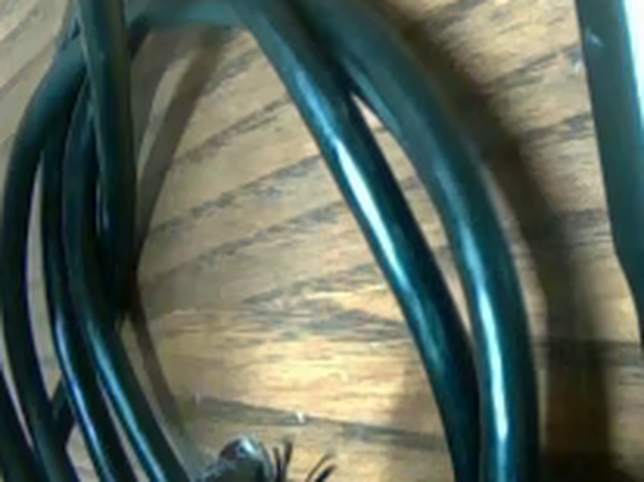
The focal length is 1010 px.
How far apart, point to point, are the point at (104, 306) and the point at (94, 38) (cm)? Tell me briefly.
Around 4.7 centimetres, point to point.
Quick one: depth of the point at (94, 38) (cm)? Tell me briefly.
About 11.3 centimetres.
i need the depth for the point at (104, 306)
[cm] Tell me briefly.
About 14.7 centimetres.
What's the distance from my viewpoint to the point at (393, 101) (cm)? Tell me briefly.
9.1 centimetres from the camera.
